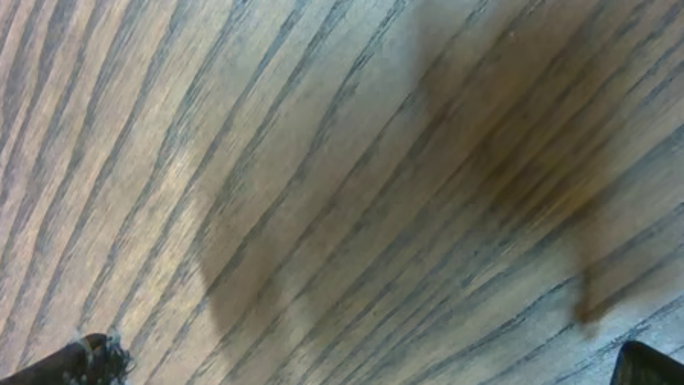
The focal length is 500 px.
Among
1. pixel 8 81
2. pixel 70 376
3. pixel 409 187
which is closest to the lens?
pixel 70 376

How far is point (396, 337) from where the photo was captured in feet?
0.39

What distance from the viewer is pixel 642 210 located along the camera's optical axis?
9.4cm

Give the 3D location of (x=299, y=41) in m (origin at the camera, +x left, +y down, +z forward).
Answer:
(0.009, -0.031, 0.103)

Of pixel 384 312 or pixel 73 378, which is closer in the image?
pixel 73 378

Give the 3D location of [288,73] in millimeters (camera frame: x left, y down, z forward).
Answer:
(11, -25, 106)

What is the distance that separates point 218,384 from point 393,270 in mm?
65

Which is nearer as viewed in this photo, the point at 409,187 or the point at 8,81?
the point at 409,187

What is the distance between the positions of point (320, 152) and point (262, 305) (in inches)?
1.74

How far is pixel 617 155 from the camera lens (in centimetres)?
9.2

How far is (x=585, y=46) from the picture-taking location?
87 mm

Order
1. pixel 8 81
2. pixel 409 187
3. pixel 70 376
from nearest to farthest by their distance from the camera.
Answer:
pixel 70 376 < pixel 409 187 < pixel 8 81

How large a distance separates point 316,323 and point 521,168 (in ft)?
0.21

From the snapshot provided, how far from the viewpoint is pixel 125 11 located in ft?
0.37

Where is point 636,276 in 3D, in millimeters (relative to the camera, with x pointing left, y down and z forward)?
(-61, 17, 98)

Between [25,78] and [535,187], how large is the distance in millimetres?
124

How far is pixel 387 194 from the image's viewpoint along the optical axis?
0.355 ft

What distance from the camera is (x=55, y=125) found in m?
0.13

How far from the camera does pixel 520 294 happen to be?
107 mm

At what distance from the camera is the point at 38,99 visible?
12.7cm

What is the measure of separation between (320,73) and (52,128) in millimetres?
74

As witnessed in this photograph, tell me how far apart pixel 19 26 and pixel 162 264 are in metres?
0.07

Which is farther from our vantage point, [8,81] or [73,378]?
[8,81]
